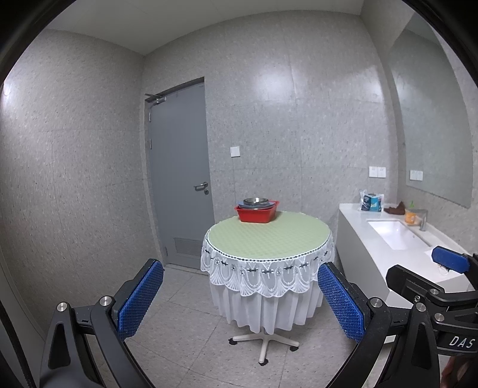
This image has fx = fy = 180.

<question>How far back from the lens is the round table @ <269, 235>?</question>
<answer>0.78 meters</answer>
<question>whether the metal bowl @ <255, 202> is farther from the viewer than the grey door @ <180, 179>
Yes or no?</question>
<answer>No</answer>
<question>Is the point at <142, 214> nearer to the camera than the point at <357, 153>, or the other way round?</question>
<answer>The point at <357, 153></answer>
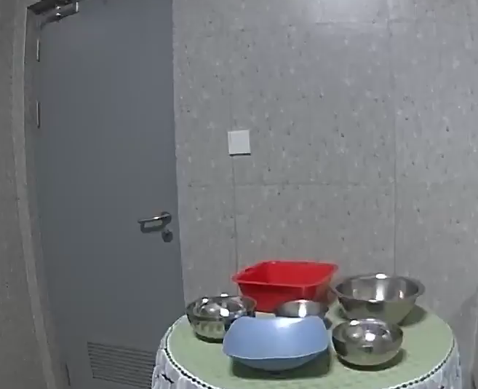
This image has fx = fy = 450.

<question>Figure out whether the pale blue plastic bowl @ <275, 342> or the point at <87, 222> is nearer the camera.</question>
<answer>The pale blue plastic bowl @ <275, 342></answer>
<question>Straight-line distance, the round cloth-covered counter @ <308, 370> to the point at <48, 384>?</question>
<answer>1.96 meters</answer>
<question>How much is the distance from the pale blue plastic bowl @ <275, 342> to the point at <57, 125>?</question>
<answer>1.71 meters</answer>
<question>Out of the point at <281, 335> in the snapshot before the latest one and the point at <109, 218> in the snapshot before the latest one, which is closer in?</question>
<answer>The point at <281, 335> in the snapshot before the latest one</answer>
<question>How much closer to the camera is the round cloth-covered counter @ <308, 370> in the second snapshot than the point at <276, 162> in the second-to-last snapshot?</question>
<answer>0.79 meters</answer>
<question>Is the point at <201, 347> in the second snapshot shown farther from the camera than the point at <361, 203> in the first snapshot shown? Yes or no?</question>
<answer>No</answer>
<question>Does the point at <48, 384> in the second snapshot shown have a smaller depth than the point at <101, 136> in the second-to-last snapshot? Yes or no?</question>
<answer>No</answer>
